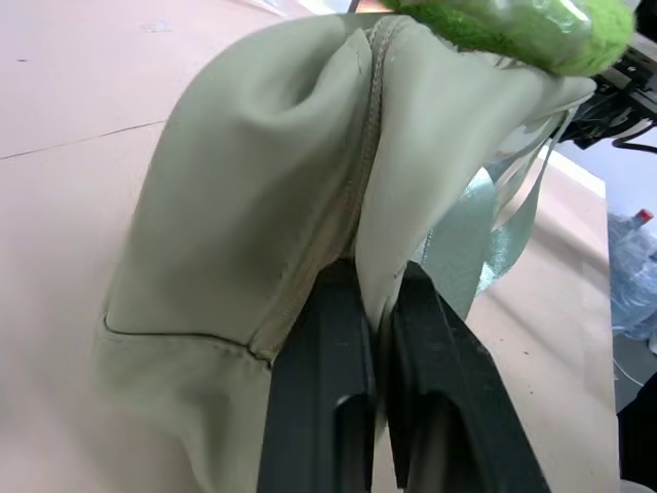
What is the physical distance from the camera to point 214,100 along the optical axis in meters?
0.082

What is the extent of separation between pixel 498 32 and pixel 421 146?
4.2 cm

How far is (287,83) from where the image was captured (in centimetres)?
8.4

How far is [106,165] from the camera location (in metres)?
0.252

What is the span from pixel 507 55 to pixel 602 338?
32.5 cm

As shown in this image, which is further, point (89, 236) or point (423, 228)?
point (89, 236)

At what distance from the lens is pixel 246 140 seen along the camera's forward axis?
82 millimetres

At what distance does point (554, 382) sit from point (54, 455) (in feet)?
0.912

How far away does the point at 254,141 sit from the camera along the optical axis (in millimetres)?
82

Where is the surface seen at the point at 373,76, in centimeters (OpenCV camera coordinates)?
(0.9, -3.4, 8.2)

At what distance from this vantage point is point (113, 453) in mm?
139

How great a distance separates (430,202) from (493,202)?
0.199 feet

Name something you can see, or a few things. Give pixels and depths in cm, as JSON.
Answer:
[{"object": "green pouch", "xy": [257, 206], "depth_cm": 8.9}]

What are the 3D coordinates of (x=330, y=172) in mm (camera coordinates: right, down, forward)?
(0, -16, 86)

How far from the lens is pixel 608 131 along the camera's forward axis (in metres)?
0.267

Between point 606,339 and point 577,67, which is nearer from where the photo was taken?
point 577,67

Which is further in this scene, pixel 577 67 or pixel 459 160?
pixel 577 67

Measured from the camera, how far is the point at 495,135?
8.1 centimetres
